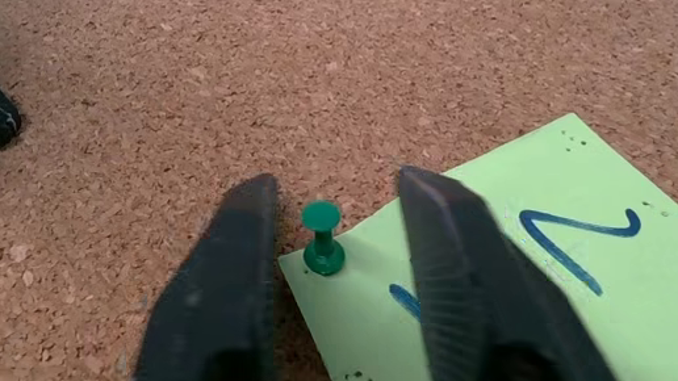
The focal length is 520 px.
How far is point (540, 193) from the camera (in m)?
0.107
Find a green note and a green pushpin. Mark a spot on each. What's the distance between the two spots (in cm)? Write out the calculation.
Green note: pixel (623, 285), depth ≈ 9.3 cm
Green pushpin: pixel (321, 237), depth ≈ 9.3 cm
Offset in the image plane ≈ 5.6 cm
Depth offset = 9.3 - 9.3 = 0.0 cm
Total distance = √(offset in the image plane² + depth offset²) = √(5.6² + 0.0²) = 5.6 cm
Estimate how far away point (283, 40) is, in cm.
14.8
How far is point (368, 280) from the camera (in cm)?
9.7
